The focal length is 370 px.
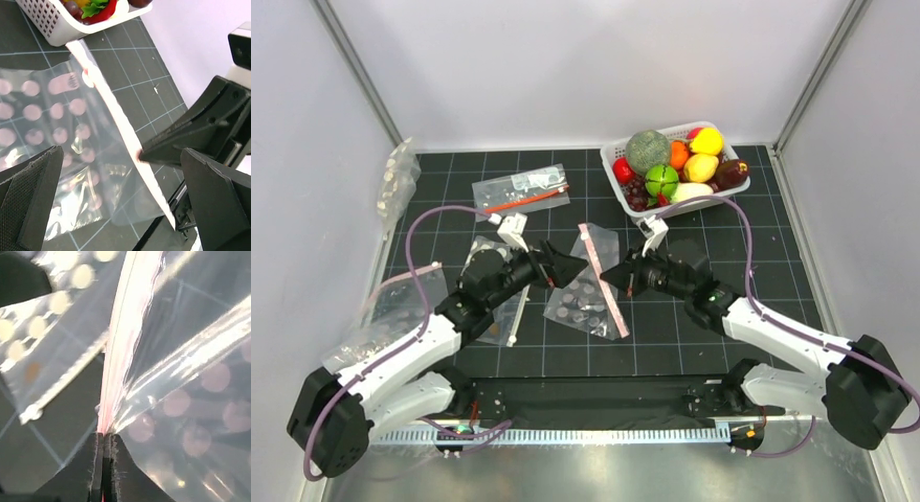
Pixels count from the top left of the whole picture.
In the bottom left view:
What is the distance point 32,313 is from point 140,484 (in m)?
0.406

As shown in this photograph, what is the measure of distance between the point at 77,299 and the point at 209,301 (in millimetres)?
165

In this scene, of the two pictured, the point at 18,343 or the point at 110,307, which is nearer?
the point at 110,307

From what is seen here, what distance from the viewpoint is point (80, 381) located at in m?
0.388

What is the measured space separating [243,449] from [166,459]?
6.3cm

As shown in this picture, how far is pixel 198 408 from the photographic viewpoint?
30.5cm

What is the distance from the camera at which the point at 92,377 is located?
381mm

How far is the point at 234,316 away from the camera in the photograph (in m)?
0.315

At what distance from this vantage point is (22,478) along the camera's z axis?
0.389 m

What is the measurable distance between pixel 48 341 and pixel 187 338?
18.0 centimetres

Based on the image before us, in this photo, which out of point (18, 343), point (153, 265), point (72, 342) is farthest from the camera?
point (18, 343)

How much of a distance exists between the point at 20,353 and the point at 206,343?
24.2 centimetres

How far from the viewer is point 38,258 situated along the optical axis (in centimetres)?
48.8

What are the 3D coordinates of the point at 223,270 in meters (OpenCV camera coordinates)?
(0.086, -0.094, 0.333)

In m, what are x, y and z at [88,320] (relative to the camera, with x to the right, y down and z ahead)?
(-0.041, -0.061, 0.409)

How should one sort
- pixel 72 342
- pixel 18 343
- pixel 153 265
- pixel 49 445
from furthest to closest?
pixel 18 343
pixel 72 342
pixel 49 445
pixel 153 265

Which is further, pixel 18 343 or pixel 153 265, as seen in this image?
pixel 18 343

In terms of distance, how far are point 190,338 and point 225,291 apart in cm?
5.0

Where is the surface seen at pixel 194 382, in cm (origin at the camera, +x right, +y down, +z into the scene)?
(5.8, 0.5, 31.2)

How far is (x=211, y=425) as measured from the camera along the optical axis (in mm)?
297

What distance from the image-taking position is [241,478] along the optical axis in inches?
10.74

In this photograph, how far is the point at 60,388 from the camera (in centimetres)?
40.0

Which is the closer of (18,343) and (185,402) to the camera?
(185,402)
